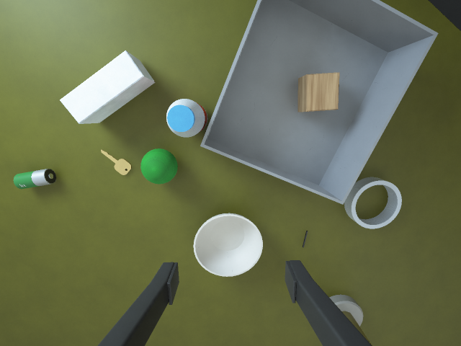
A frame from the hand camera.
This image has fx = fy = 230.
From the hand camera, give the ball at <158, 166>'s vertical offset from the gripper centerline. Round it.
3cm up.
What's the approach-axis offset to the bowl at <227, 245> from the fingertips? Round it.
Approximately 27cm.
Looking at the gripper, is the ball at <158, 166> off to its left or its right?
Left.
